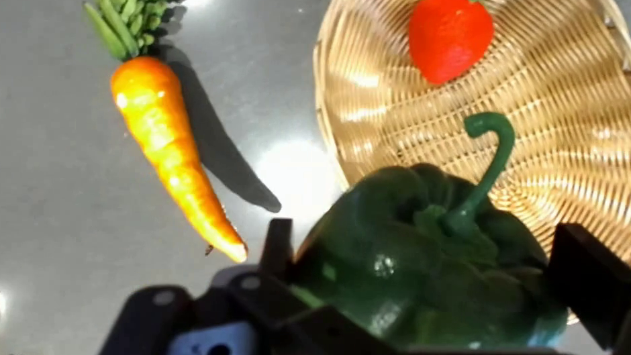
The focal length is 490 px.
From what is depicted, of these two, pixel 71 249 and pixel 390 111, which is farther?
pixel 71 249

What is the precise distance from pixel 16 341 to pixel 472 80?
0.40 meters

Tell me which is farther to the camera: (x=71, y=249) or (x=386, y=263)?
(x=71, y=249)

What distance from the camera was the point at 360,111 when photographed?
29.3 centimetres

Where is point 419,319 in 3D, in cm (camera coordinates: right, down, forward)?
(2.8, 3.8, 13.0)

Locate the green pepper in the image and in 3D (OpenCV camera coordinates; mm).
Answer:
(388, 235), at (21, 16, 139)

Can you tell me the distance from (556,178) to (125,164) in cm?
28.7

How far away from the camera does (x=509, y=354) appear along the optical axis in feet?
0.31

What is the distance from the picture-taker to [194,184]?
11.58 inches

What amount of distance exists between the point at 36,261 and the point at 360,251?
336mm

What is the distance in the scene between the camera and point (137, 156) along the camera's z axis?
0.35 meters

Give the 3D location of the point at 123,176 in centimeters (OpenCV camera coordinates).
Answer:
(-13.6, 0.0, 35.6)

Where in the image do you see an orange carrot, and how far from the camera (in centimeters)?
(173, 148), 29.5 centimeters

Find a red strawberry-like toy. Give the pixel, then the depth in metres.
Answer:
(448,34), 0.259 metres

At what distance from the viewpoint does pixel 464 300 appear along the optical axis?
132 millimetres

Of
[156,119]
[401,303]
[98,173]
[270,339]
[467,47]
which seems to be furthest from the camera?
[98,173]

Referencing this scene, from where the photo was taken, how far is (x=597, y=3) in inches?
9.02

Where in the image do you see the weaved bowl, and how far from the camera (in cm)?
[561, 94], 28.0 cm

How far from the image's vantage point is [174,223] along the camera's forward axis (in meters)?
0.36

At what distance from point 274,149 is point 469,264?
212 mm

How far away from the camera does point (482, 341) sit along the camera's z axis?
0.13 m
